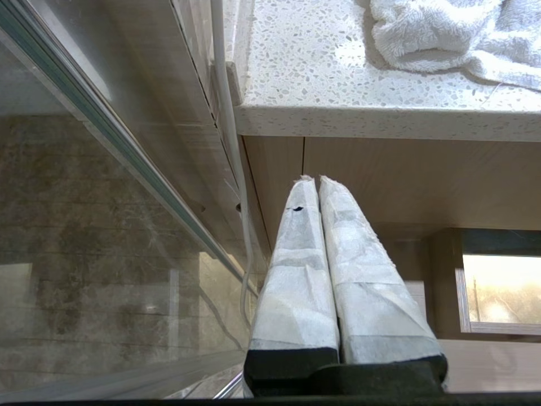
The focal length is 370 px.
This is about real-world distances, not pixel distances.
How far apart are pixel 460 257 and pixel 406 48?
54.0 centimetres

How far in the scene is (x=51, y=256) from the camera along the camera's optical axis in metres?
1.06

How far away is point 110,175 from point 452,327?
1003 millimetres

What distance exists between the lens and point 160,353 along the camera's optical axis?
0.96 m

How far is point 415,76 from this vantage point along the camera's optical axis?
26.4 cm

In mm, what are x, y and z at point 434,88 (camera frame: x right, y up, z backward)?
(117, 82, -261)

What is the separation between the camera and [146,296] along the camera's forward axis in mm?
1012

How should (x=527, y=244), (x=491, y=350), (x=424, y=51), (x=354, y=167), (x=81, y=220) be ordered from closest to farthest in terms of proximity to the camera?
(x=424, y=51)
(x=354, y=167)
(x=491, y=350)
(x=527, y=244)
(x=81, y=220)

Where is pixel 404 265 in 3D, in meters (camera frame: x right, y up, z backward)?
(0.292, -0.138, -0.792)

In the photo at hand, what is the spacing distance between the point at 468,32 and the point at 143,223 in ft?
3.27

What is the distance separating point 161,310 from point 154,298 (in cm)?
4.0

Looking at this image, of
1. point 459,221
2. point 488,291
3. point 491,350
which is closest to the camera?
point 459,221

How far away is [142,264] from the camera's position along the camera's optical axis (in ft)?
3.42

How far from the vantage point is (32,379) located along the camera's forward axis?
3.105ft

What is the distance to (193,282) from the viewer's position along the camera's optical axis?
1027 millimetres

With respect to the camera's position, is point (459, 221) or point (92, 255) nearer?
point (459, 221)

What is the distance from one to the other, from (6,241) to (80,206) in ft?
0.73

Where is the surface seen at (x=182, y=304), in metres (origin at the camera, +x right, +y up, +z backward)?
(-0.242, -0.277, -1.005)

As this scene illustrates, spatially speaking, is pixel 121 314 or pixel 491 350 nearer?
pixel 491 350

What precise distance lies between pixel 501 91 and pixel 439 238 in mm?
537

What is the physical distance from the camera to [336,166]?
0.38 meters

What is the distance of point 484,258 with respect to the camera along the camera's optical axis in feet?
2.73

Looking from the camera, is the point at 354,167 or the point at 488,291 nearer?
the point at 354,167
